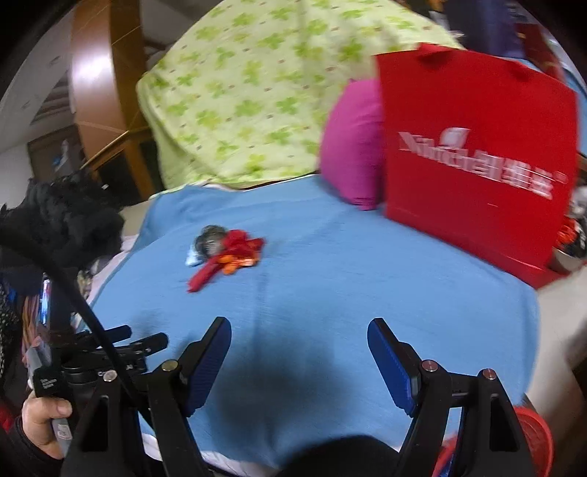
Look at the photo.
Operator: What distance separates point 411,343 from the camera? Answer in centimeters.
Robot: 22.8 centimeters
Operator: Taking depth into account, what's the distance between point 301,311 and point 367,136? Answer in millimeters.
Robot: 388 millimeters
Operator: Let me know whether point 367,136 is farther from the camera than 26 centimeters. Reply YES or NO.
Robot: YES
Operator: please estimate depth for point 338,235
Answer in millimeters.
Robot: 424 millimeters
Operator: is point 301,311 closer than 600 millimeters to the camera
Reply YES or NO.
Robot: YES
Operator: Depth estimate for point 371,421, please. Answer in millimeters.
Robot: 170 millimeters
